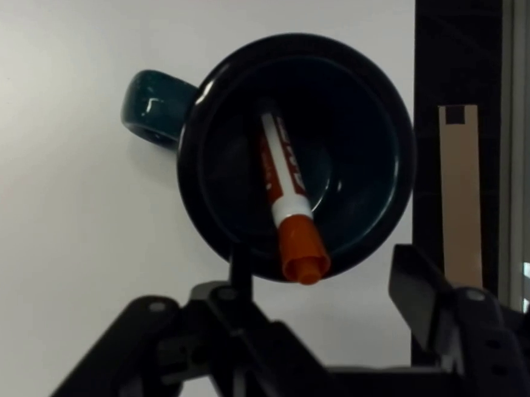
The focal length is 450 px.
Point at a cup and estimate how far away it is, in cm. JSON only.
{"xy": [335, 96], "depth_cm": 21.8}
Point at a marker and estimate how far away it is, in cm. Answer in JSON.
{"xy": [305, 258], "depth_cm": 17.8}
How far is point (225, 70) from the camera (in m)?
0.187
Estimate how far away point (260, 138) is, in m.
0.230
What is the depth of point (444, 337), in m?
0.128
